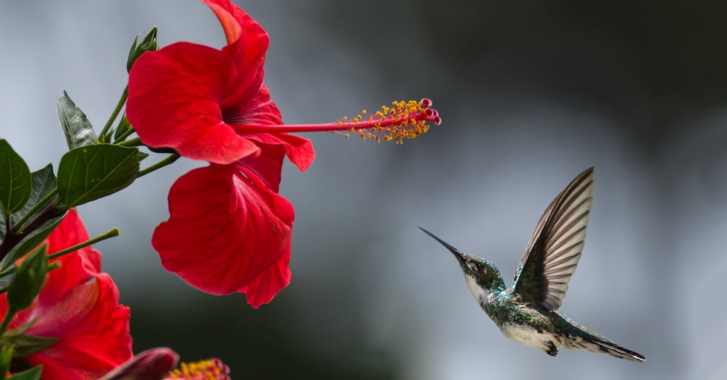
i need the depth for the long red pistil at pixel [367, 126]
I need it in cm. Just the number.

41.4

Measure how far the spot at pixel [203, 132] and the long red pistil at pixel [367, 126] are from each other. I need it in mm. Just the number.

66

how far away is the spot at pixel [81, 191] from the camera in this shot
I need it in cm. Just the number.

36.3

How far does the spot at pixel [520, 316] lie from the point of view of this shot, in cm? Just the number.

58.5

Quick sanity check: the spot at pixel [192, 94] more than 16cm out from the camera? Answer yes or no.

Yes

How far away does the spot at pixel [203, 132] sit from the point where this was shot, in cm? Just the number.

37.5

